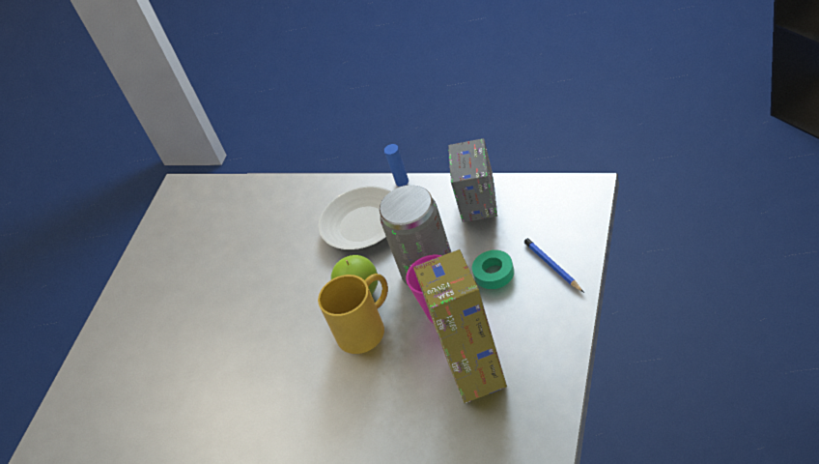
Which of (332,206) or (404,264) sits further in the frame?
(332,206)

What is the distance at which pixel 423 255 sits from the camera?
1477mm

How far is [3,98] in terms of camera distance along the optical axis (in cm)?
358.3

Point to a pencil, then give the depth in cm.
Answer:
(551, 264), 150.1 cm

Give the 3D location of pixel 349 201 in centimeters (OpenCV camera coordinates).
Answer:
(-10.4, -5.2, 169.9)

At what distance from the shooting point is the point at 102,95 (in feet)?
11.284

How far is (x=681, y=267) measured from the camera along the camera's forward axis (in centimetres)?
234.2

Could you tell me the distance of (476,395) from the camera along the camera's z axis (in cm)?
137.6

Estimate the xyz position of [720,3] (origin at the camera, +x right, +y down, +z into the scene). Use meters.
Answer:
(0.937, -0.689, 2.976)

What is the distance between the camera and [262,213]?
1751 mm

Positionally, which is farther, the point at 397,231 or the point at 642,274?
the point at 642,274

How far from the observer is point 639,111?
8.985ft

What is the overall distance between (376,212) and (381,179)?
0.084 m

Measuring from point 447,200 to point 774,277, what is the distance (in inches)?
38.89

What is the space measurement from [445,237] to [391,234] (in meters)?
0.096

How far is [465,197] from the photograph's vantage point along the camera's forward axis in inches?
62.07

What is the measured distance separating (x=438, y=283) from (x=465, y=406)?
22.3 cm

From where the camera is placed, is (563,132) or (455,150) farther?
(563,132)
